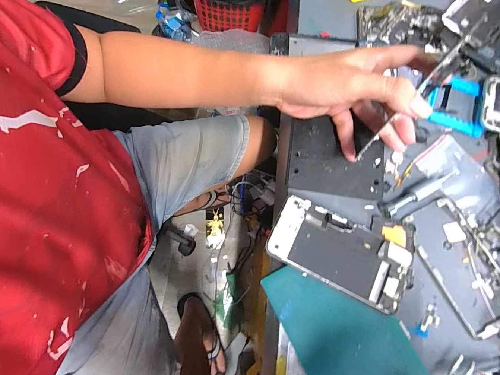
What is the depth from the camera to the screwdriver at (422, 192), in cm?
31.1
